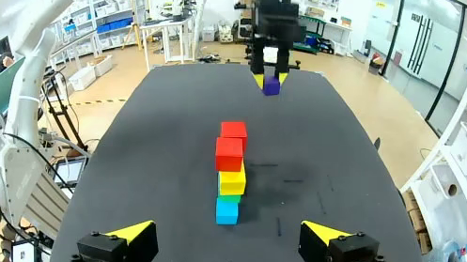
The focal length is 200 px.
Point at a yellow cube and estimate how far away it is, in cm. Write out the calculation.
Position in the image: (232, 182)
Endpoints: (218, 177), (245, 177)
Size in pixels = 245 − 218 = 27 px
Physical size ≈ 3.2 cm
Distance = focal length × physical size ÷ size in pixels = 200 × 3.2 ÷ 27 = 23.7 cm
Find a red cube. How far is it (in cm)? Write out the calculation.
Position in the image: (227, 152)
Endpoints: (229, 138), (229, 171)
Size in pixels = 171 − 138 = 33 px
Physical size ≈ 3.9 cm
Distance = focal length × physical size ÷ size in pixels = 200 × 3.9 ÷ 33 = 23.6 cm
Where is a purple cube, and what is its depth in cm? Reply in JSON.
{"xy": [272, 86], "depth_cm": 36.7}
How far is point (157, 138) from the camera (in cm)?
40.5
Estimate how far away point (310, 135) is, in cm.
43.6
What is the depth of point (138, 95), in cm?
53.2
